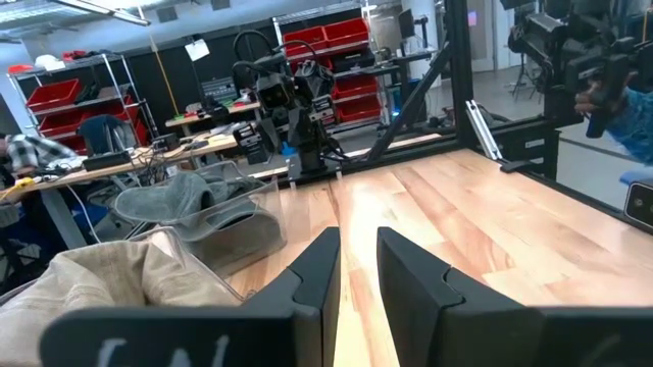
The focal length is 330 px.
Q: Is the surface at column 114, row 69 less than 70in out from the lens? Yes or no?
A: No.
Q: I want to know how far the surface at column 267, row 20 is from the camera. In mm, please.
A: 4122mm.
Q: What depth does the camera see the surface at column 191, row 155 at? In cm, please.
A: 213.6cm.
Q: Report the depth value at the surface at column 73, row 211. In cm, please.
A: 275.0cm.
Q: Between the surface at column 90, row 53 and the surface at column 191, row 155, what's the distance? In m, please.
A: 2.804m.
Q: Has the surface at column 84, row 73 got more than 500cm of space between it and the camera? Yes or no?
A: No.
